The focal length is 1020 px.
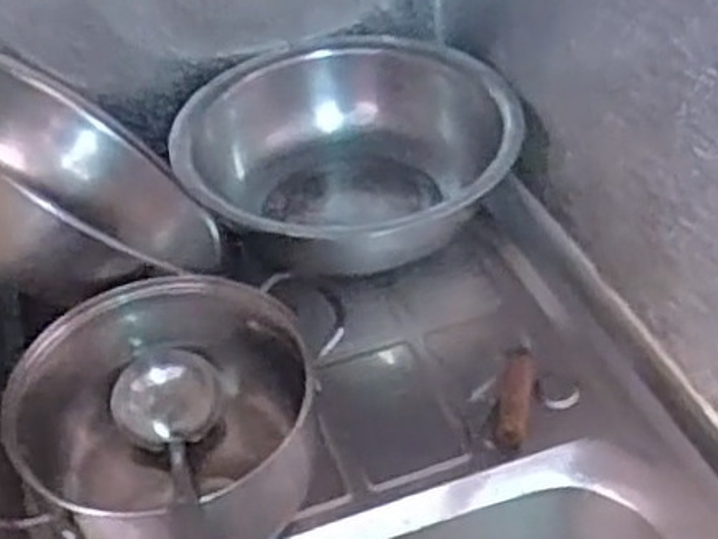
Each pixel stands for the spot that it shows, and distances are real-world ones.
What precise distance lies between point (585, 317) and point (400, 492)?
27.2cm

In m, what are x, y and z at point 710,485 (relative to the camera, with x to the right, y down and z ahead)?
(0.271, 0.167, 0.791)

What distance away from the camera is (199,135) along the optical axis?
1010 millimetres

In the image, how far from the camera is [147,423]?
0.851 metres

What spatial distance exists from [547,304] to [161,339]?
37.1 cm

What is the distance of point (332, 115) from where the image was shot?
1.088 metres

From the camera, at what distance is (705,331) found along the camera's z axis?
797 mm

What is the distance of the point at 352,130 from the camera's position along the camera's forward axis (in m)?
1.090

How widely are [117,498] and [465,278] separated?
39.2 centimetres

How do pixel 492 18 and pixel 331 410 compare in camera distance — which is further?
pixel 492 18

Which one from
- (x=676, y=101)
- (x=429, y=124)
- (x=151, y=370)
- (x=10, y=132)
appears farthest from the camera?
(x=429, y=124)

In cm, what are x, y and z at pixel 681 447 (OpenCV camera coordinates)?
(26.0, 14.4, 82.8)

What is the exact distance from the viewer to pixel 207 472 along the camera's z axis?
2.859 ft

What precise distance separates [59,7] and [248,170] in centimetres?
29.7

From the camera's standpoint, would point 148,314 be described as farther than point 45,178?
No

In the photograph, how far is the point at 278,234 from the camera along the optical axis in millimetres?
998

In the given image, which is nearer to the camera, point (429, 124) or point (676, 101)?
point (676, 101)

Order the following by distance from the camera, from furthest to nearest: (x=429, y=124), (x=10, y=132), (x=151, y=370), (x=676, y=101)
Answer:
(x=429, y=124)
(x=10, y=132)
(x=151, y=370)
(x=676, y=101)

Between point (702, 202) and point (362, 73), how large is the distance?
1.455 feet

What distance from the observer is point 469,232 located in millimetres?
1019

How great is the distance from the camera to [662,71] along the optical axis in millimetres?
765

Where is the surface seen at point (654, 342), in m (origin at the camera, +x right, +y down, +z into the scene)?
(0.254, 0.063, 0.881)

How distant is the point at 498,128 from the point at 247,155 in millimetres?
264
